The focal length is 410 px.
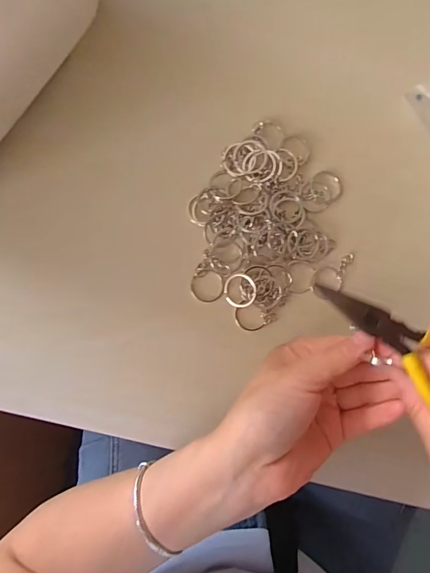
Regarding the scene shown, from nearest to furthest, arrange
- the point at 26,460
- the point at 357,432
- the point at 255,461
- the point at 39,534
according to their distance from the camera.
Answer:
the point at 255,461
the point at 357,432
the point at 39,534
the point at 26,460

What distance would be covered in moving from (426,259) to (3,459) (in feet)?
1.930

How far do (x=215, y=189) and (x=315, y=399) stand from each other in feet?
0.534

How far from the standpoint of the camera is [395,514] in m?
0.485

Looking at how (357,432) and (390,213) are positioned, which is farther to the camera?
(390,213)

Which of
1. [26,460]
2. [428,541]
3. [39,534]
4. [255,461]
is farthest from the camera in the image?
[428,541]

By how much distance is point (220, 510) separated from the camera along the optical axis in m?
0.240

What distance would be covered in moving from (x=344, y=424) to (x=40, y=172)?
11.82 inches

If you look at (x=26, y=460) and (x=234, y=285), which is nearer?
(x=234, y=285)

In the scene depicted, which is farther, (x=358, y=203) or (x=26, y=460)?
(x=26, y=460)

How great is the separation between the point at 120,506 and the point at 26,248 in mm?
231

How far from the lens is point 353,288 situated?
303 millimetres

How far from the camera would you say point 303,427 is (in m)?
0.231

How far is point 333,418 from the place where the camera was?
0.263 metres

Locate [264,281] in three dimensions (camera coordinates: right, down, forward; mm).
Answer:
(37, -4, 299)

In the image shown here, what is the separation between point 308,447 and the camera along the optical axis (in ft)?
0.793

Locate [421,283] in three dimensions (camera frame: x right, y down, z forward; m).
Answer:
(0.156, -0.002, 0.303)

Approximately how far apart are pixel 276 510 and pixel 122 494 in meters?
0.219

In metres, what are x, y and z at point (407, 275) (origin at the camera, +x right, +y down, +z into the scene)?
(0.147, -0.008, 0.304)

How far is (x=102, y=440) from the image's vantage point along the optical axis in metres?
0.529

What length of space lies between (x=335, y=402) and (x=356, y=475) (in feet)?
0.267

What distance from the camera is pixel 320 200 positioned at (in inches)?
12.12

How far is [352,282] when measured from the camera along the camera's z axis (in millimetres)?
304
